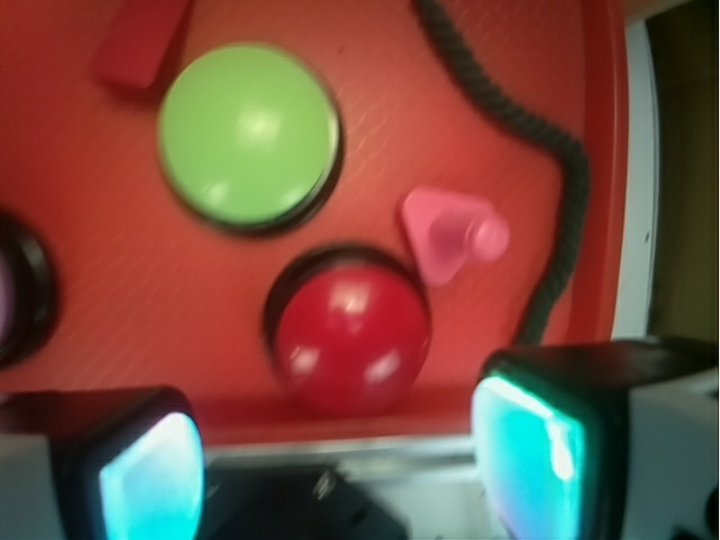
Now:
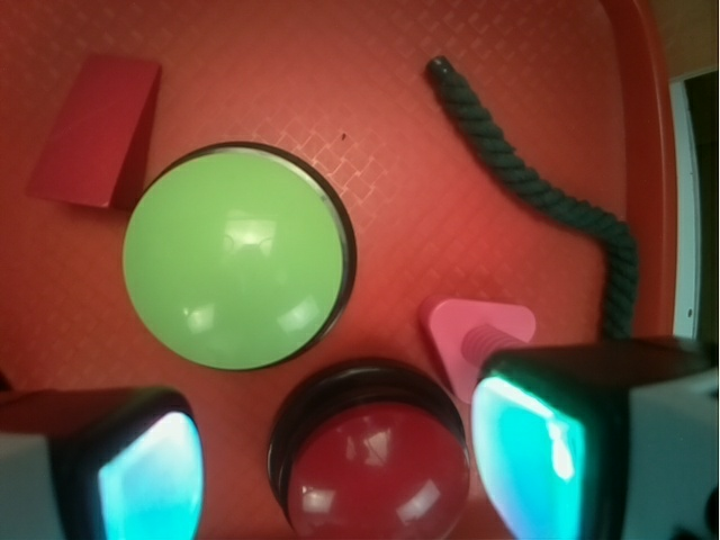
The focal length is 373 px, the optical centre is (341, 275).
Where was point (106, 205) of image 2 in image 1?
[147, 85]
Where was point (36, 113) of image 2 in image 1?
[91, 21]
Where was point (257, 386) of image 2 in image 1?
[258, 257]
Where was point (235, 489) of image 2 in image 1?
[236, 347]
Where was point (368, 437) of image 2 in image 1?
[346, 286]
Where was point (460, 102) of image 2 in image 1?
[437, 26]
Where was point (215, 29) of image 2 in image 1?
out of view
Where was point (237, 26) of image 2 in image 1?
out of view
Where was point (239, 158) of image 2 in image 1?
[256, 54]
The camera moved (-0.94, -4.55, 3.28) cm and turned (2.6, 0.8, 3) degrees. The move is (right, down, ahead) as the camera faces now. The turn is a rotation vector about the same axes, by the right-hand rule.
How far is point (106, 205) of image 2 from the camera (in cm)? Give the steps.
In image 1: (147, 85)
Lens distortion: too large to triangulate
Estimated depth: about 12.0 cm
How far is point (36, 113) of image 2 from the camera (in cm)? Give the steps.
In image 1: (91, 21)
Lens distortion: too large to triangulate
Estimated depth: about 13.7 cm
